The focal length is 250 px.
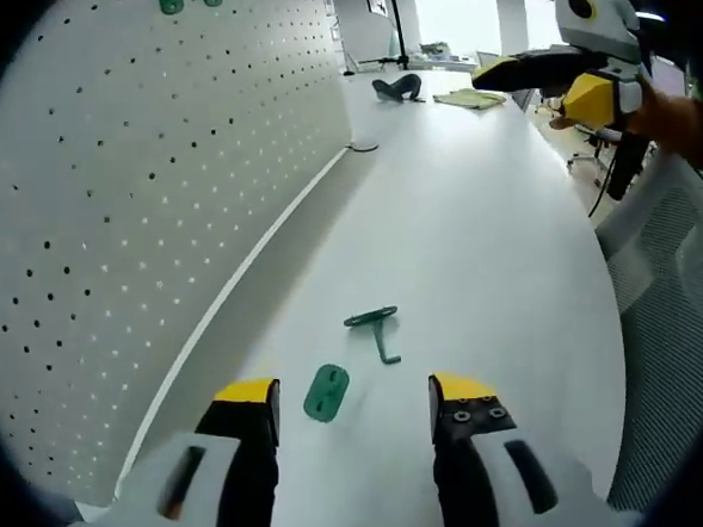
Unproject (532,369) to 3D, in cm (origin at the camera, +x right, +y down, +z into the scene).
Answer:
(14.3, 8.4, 14.8)

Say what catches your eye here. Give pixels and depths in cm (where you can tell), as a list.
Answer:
- chair (672, 315)
- hook (376, 328): 20.1 cm
- mounting plate (326, 392): 16.4 cm
- pegboard (141, 196): 14.3 cm
- white bench (487, 243): 24.1 cm

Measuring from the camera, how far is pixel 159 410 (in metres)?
0.17

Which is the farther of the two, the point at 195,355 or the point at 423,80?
the point at 423,80

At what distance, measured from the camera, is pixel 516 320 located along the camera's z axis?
0.18 m

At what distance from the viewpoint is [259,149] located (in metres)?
0.26

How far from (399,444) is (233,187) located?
275mm

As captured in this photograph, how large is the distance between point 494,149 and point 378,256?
0.34 metres

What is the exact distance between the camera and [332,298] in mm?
231

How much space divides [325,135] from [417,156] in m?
0.16

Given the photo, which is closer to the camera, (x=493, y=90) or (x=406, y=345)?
(x=493, y=90)

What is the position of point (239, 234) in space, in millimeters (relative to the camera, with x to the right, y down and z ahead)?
(-124, -32, 259)

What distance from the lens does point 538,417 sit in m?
0.12

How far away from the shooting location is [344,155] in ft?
1.43

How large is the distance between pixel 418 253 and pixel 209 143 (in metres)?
0.23

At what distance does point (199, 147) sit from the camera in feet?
0.60

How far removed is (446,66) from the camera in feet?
7.26

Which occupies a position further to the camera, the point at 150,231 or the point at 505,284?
the point at 505,284
